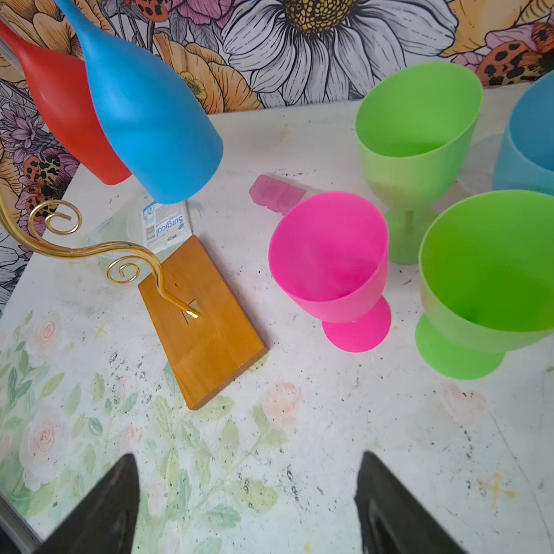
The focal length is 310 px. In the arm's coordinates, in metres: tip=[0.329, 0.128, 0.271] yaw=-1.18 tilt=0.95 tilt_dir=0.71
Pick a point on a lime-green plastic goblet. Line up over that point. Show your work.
Lime-green plastic goblet: pixel (417, 114)
Where the gripper would land: (355, 448)
Gap right in the picture ~ 0.100 m
Gap up in the picture ~ 0.244 m
Picture right, in the arm's axes = (cos(yaw), sin(yaw)) = (cos(-1.18), sin(-1.18)) = (0.381, -0.925)
Picture up, in the arm's axes = (-sin(yaw), cos(yaw)) = (0.925, 0.381)
Move = gap right * picture right + gap up * picture up = 0.100 * (0.381, -0.925) + 0.244 * (0.925, 0.381) = (0.264, 0.000) m
Target = tip + move = (0.329, 0.128) + (0.264, 0.000) = (0.593, 0.128) m
Distance to move = sqrt(0.264**2 + 0.000**2) = 0.264 m
Lined up before moving (within 0.02 m)? 0.264 >= 0.02, so no
